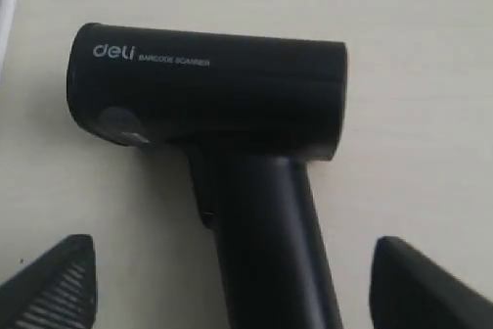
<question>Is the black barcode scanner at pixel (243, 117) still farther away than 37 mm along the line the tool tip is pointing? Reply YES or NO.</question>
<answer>YES</answer>
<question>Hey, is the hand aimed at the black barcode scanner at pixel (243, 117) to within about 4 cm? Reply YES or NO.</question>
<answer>YES</answer>
